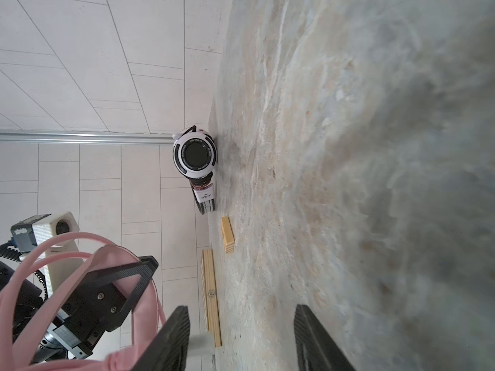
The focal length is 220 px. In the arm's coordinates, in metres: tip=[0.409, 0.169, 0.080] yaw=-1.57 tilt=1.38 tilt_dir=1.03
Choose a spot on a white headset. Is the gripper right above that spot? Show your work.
White headset: at (195, 155)
Going straight down, the gripper lands at: (355, 303)
Offset right in the picture ≈ -0.391 m
Offset up in the picture ≈ 0.151 m
Picture right, in the arm's axes = (cos(yaw), sin(yaw)) = (cos(-1.57), sin(-1.57)) = (0.001, -1.000)
Picture up, in the arm's axes = (-sin(yaw), cos(yaw)) = (1.000, 0.001)
Move = offset right × picture right + offset up × picture up = -0.391 × (0.001, -1.000) + 0.151 × (1.000, 0.001) = (0.151, 0.391) m
Target = tip + move = (0.409, 0.169) + (0.151, 0.391) = (0.560, 0.560) m
Length of the move = √(0.151² + 0.391²) = 0.419 m
Lined up (within 0.02 m)? 0.419 ≥ 0.02, so no
